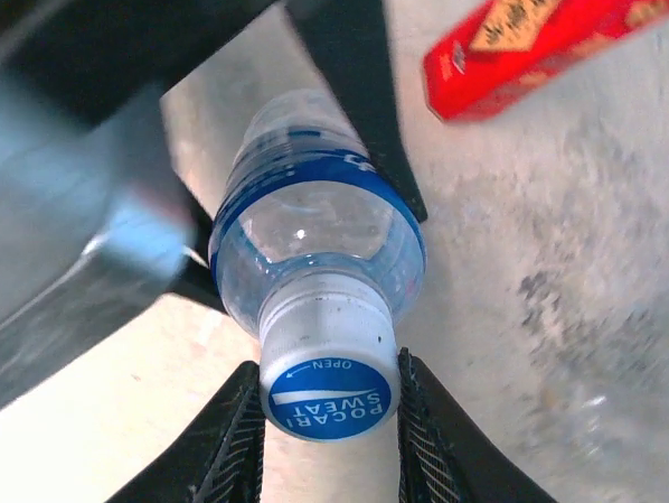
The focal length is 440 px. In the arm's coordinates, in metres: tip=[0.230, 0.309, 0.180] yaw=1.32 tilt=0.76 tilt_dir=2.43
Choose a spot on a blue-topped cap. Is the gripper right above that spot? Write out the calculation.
Blue-topped cap: pixel (327, 383)
Where the gripper would land: (331, 381)
Offset right in the image ≈ -0.005 m
Offset up in the image ≈ 0.002 m
Image right, in the arm's axes = (cos(yaw), sin(yaw)) = (cos(1.32), sin(1.32)) = (0.248, 0.969)
Image up, in the arm's axes = (-sin(yaw), cos(yaw)) = (-0.969, 0.248)
Move = offset right × image right + offset up × image up = -0.005 × (0.248, 0.969) + 0.002 × (-0.969, 0.248) = (-0.003, -0.004) m
Goal = tip + move = (0.230, 0.309) + (-0.003, -0.004) = (0.227, 0.305) m
Length of the move = √((-0.003)² + (-0.004)²) = 0.005 m
Lined up (within 0.02 m)? 0.005 < 0.02, so yes
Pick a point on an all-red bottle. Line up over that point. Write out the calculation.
All-red bottle: pixel (548, 27)
Where the gripper would land: (331, 381)
Offset right in the image ≈ 0.153 m
Offset up in the image ≈ 0.165 m
Image right, in the arm's axes = (cos(yaw), sin(yaw)) = (cos(1.32), sin(1.32)) = (0.248, 0.969)
Image up, in the arm's axes = (-sin(yaw), cos(yaw)) = (-0.969, 0.248)
Move = offset right × image right + offset up × image up = 0.153 × (0.248, 0.969) + 0.165 × (-0.969, 0.248) = (-0.122, 0.189) m
Goal = tip + move = (0.230, 0.309) + (-0.122, 0.189) = (0.108, 0.498) m
Length of the move = √((-0.122)² + 0.189²) = 0.225 m
Lined up to begin with (within 0.02 m)? 0.225 ≥ 0.02, so no
